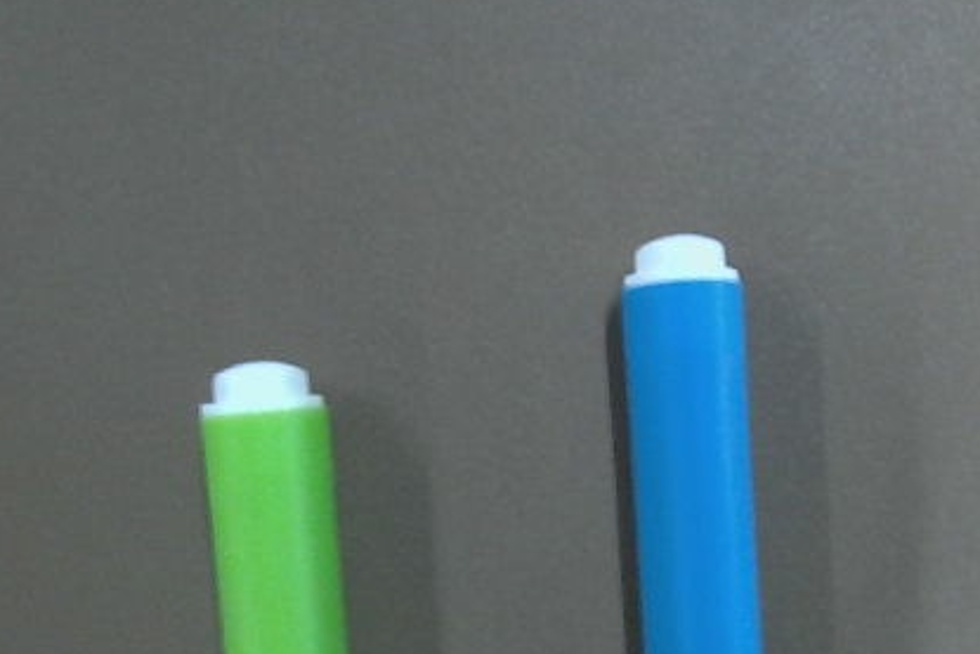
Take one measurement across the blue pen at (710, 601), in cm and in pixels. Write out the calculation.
Real size ~ 1.5 cm
Opposite edges: (643, 606), (757, 599)
Size in the image = sqrt((757 - 643)**2 + (606 - 599)**2) = 114 px
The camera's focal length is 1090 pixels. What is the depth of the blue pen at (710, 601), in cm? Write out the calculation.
Depth = focal length * real size / size in the image = 1090 * 1.5 / 114 = 14.3 cm
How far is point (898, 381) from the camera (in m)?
0.156
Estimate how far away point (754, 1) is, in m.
0.155
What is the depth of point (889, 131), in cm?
15.6
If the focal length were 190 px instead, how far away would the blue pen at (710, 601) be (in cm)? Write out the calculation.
Depth = focal length * real size / size in the image = 190 * 1.5 / 114 = 2.5 cm
